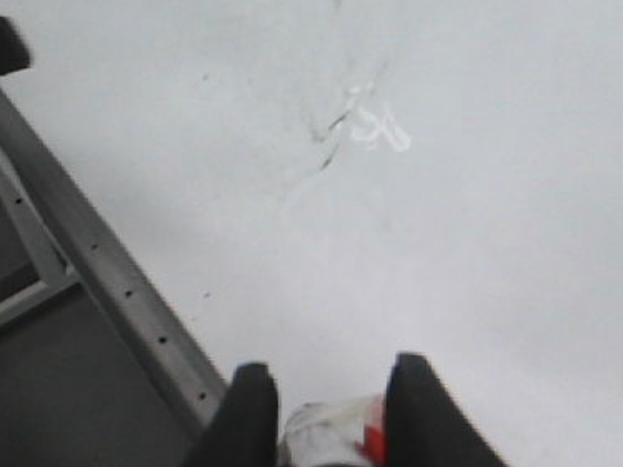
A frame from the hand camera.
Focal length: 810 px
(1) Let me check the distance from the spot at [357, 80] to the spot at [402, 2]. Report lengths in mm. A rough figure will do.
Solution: It's about 32 millimetres.
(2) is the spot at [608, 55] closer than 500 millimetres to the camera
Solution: Yes.
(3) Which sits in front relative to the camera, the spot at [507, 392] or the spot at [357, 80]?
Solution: The closer one is the spot at [507, 392].
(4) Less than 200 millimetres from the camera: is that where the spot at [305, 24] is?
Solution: No.
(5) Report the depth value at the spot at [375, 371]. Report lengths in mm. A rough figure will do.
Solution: Its depth is about 278 millimetres.
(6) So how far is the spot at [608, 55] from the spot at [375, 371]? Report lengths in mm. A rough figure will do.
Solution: approx 126 millimetres
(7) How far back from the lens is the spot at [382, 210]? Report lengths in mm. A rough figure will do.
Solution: Its depth is about 283 millimetres.
